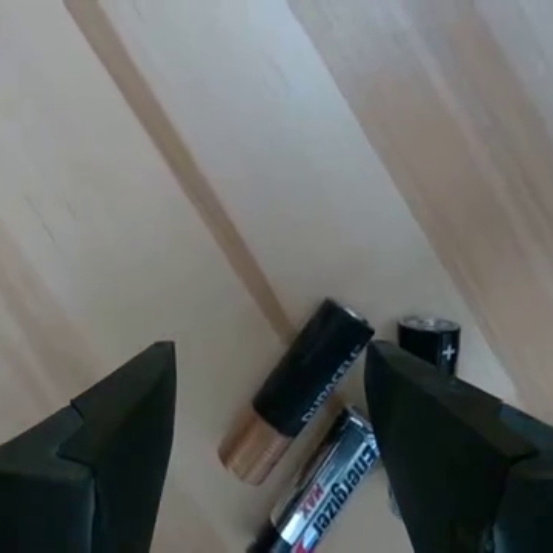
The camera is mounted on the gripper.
Prompt: In top-left-origin pixel coordinates, is the y of the small silver battery located at <340, 466> minus the y of the Duracell battery located at <335, 335> negative or positive?
Response: Positive.

Prompt: If the image is read out row by row starting from the top, is the small silver battery located at <340, 466> reached after the Duracell battery located at <335, 335>?
Response: Yes.

